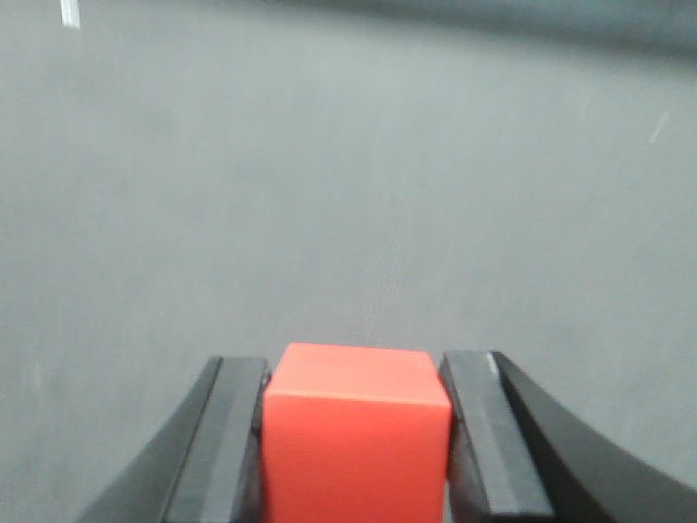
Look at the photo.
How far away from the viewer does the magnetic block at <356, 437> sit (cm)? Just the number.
9
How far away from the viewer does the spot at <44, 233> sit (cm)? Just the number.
50
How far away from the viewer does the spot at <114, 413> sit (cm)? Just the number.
37
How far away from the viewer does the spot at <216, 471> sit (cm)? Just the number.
8
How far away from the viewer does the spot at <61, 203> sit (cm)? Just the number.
53
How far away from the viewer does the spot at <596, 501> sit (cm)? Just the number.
6
